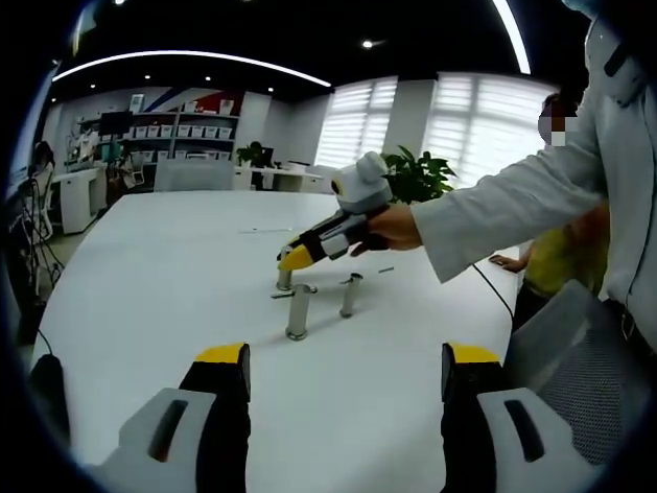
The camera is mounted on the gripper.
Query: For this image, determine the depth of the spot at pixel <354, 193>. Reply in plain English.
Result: Maybe 0.277 meters.
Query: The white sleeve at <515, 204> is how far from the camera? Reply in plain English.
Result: Looks like 0.213 meters.
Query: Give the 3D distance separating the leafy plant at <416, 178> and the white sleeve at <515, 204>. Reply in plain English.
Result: It's about 0.661 meters.
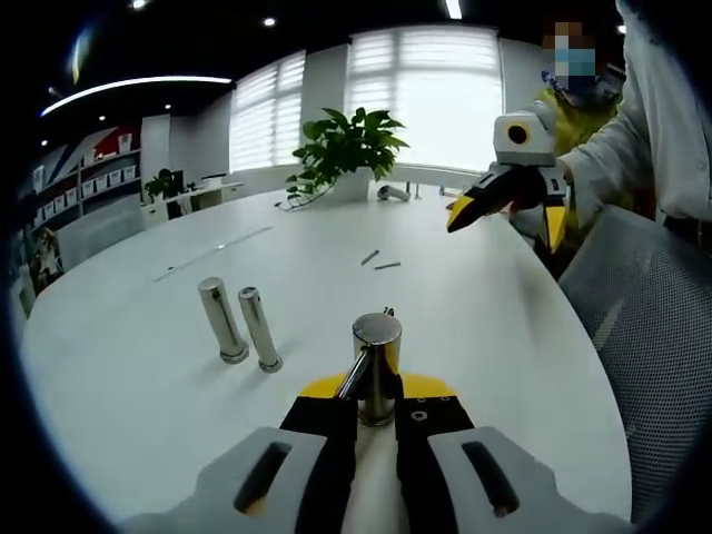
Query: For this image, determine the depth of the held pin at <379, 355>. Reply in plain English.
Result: Maybe 0.086 meters.
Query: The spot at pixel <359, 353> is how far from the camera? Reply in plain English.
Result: Looks like 0.089 meters.
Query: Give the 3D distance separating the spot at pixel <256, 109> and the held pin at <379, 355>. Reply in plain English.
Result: It's about 4.081 meters.
